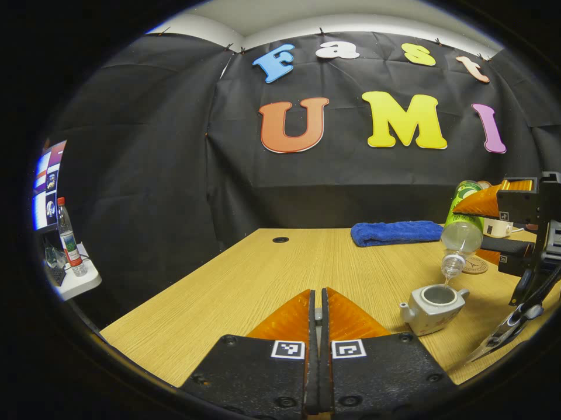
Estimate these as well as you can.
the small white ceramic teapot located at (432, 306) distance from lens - 11 centimeters.
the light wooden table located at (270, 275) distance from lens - 35 centimeters.
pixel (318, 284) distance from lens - 30 centimeters.
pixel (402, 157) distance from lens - 55 centimeters.
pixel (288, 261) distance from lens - 42 centimeters.
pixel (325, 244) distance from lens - 52 centimeters.
